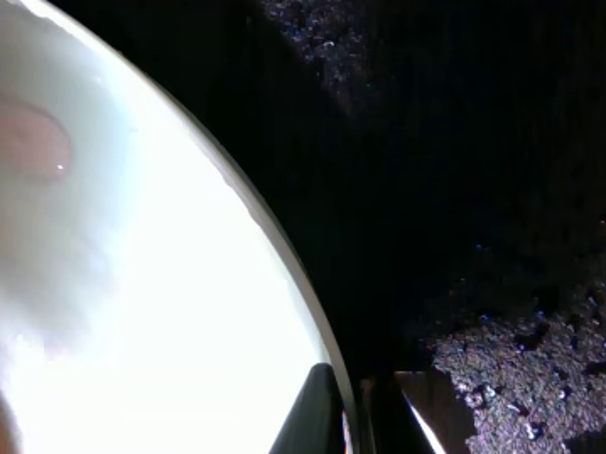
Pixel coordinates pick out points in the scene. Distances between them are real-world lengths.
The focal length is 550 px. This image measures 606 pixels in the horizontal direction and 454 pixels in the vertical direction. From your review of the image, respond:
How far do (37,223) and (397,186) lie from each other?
76mm

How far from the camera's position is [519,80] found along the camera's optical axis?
0.086m

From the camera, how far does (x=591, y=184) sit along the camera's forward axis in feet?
0.289

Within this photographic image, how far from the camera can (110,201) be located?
111 millimetres

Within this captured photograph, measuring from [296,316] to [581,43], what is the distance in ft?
0.226

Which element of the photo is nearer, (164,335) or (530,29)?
(530,29)

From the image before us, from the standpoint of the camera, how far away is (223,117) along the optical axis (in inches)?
3.97

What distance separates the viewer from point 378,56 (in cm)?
9.0

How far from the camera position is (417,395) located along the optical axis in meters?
0.109

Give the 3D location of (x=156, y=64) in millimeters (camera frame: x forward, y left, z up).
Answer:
(101, 27, 30)

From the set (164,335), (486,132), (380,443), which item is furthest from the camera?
(164,335)

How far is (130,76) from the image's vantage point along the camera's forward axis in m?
0.102

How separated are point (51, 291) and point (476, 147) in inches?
3.68

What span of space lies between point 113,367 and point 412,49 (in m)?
0.091

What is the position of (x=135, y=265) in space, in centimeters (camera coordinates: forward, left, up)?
(11.4, 3.4, -0.8)

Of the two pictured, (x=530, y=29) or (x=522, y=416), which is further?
(x=522, y=416)

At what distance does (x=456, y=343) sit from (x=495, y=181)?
3.2 centimetres

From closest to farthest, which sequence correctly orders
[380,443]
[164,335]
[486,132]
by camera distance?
1. [380,443]
2. [486,132]
3. [164,335]

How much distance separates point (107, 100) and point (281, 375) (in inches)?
2.48

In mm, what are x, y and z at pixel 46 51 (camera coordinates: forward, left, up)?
(104, 48, 33)

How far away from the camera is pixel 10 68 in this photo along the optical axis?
0.354 ft

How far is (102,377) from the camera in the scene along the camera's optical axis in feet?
0.408
